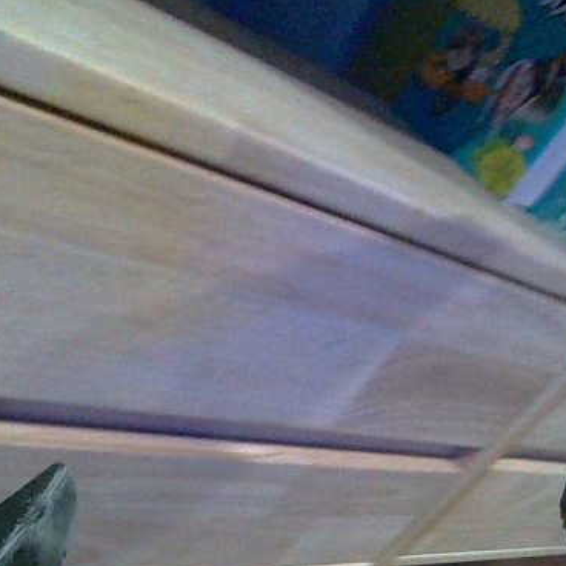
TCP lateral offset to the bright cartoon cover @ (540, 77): 186 mm right
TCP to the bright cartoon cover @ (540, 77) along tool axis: 389 mm
